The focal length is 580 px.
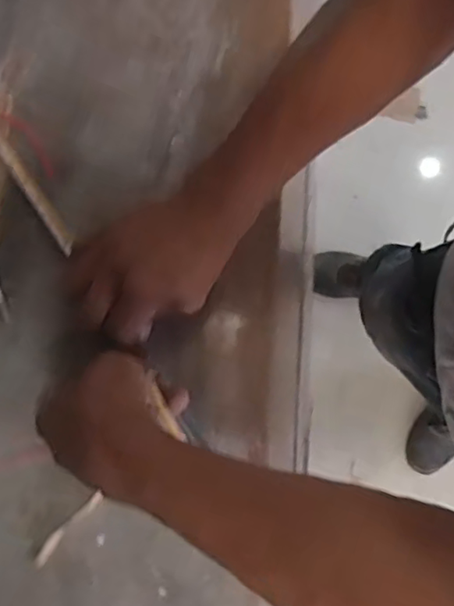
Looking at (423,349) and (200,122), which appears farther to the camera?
(423,349)

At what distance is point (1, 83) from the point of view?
0.571 meters

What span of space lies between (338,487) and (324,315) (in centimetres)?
104.8

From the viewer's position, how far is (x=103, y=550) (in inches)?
19.06

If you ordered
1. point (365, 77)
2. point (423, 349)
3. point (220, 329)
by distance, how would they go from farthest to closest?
point (423, 349)
point (220, 329)
point (365, 77)

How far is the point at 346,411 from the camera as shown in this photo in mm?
1318

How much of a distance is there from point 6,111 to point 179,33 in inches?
6.75

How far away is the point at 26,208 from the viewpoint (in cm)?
53.2

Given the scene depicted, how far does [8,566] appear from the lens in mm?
486

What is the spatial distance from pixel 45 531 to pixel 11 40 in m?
0.434

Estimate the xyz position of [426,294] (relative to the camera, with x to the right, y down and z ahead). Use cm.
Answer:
(22.8, -1.2, 62.6)

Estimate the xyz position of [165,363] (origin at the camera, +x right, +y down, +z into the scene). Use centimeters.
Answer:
(-4.3, 4.5, 49.5)

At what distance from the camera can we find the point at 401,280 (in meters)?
0.663

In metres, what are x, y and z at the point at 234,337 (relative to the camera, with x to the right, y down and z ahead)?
(0.012, 0.025, 0.498)

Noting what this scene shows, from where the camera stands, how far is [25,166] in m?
0.540

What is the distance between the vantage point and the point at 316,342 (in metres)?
1.346

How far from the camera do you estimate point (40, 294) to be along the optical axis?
0.518 metres

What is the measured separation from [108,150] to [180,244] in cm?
15.6

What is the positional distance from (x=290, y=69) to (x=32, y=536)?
39.0 centimetres

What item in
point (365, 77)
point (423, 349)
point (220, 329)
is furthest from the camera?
point (423, 349)

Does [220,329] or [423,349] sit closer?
[220,329]

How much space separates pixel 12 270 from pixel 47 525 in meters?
0.201
